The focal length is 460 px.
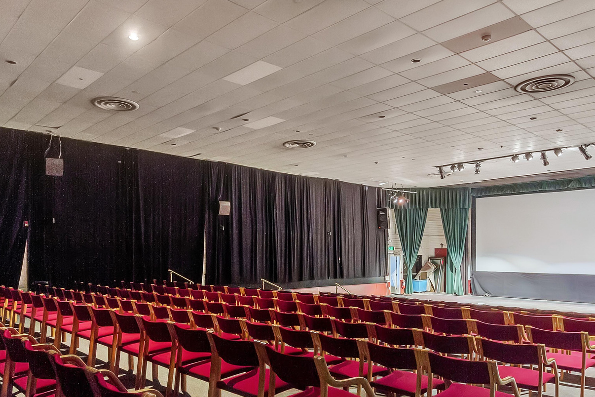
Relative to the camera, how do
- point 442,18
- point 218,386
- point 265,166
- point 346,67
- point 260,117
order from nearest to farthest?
point 218,386 < point 442,18 < point 346,67 < point 260,117 < point 265,166

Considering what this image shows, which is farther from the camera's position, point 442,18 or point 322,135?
point 322,135

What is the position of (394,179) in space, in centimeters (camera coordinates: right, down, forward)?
(308, -54, 1528)

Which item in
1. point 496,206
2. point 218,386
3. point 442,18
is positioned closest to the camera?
point 218,386

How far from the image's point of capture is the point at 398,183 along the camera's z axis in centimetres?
1638

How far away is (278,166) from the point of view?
12.9m

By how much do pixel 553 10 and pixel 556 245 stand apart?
11997 mm

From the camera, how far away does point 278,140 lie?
976 cm

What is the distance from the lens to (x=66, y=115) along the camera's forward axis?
7821 mm

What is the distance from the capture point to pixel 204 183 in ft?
40.4

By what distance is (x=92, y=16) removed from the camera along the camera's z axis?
4.60m

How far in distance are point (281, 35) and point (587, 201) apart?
42.2ft

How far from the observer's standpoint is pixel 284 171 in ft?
45.6

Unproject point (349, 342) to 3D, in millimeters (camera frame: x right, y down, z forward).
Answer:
(357, 1014, 3155)

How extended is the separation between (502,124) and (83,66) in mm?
6905

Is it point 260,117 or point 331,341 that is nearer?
point 331,341

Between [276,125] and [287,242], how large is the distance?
6.40 metres

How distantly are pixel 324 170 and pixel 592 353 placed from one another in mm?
9382

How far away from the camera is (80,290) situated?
9.19 metres

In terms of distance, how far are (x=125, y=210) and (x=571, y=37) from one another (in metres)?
8.94

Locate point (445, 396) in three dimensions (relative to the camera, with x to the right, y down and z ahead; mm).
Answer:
(976, 1318, 3002)

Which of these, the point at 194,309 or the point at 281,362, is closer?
the point at 281,362

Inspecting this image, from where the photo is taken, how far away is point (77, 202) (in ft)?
32.3
